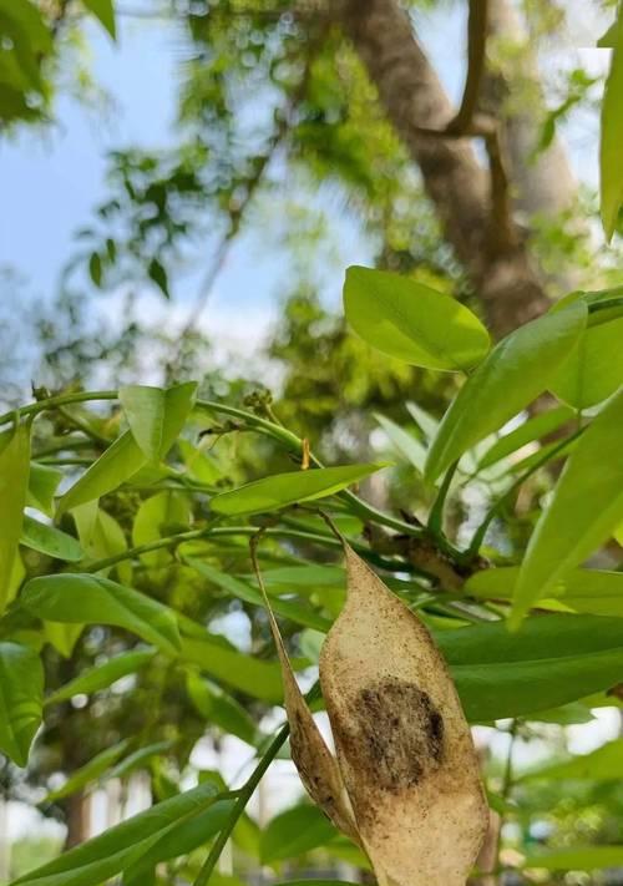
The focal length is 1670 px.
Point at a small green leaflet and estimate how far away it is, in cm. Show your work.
Pixel: (505, 384)
Opposite edges: (426, 475), (582, 303)
Apparent span = √((582 - 426)² + (475 - 303)²) = 232 px
Real span ≈ 4.5 cm
Depth = focal length × real span / apparent span = 1670 × 4.5 / 232 = 32.4 cm
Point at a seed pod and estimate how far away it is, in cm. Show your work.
Pixel: (309, 743)
Opposite edges: (254, 561), (354, 840)
Apparent span = √((354 - 254)² + (840 - 561)²) = 296 px
Real span ≈ 5.5 cm
Depth = focal length × real span / apparent span = 1670 × 5.5 / 296 = 31.0 cm
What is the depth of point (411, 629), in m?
0.32
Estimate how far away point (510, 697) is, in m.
0.36
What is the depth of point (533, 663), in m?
0.36
